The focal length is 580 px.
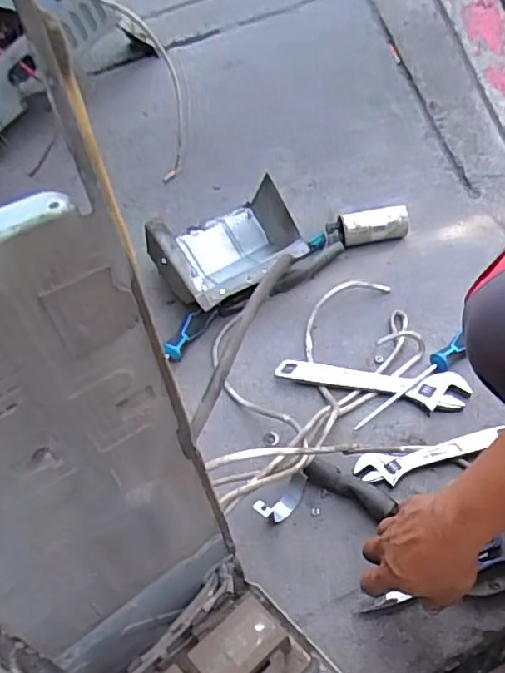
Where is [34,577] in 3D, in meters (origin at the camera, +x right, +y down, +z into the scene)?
(-0.139, 0.157, 0.369)

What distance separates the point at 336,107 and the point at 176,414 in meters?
0.818

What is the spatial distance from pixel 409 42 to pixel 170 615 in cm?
101.4

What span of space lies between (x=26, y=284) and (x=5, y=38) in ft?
3.006

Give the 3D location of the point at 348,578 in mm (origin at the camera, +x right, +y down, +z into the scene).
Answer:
(102, 261, 580)

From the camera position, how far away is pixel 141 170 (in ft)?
3.307

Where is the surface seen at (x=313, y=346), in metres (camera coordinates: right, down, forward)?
(0.084, 0.019, 0.787)

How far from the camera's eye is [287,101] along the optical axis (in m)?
1.040

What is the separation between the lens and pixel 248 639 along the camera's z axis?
46.6 cm

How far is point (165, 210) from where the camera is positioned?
3.245ft

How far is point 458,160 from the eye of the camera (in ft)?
3.288

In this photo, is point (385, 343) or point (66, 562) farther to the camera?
point (385, 343)

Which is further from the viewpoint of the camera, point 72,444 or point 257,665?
point 257,665

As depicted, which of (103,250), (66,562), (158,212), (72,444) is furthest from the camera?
(158,212)

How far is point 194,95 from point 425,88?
0.392m

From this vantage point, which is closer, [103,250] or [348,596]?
[103,250]

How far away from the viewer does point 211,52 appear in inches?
44.37

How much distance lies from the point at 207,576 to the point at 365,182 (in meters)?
0.712

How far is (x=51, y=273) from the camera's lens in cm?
27.9

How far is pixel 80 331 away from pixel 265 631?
1.045ft

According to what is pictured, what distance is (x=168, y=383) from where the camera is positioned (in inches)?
14.10

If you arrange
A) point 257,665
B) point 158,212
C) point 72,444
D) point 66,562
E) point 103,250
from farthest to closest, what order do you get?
point 158,212 > point 257,665 > point 66,562 > point 72,444 > point 103,250

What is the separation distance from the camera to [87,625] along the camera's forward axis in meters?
0.424
